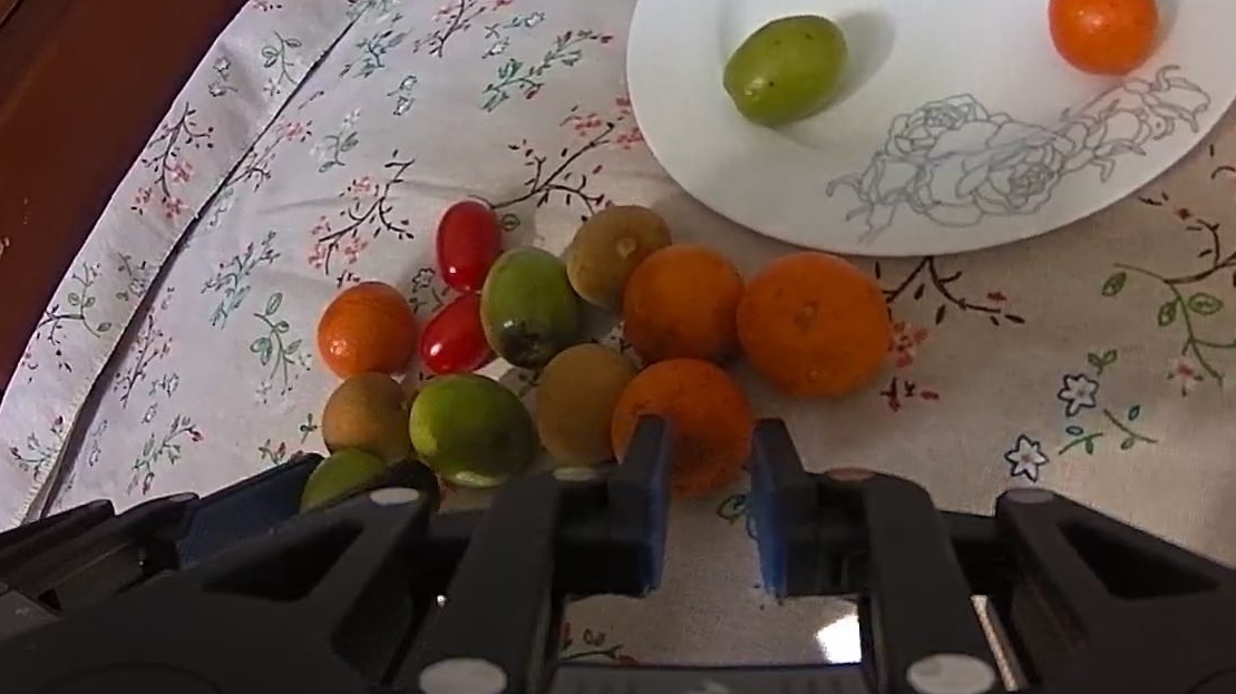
<question>If the arm carries something sideways from the small orange at pixel (1103, 8) to the green fruit at pixel (787, 68), which direction does it move across the picture, left or right?</question>
<answer>Left.</answer>
<question>Someone directly behind the camera, looking where it looks, wants to face the small orange at pixel (1103, 8). Should they turn left or right?</question>
<answer>Right.</answer>
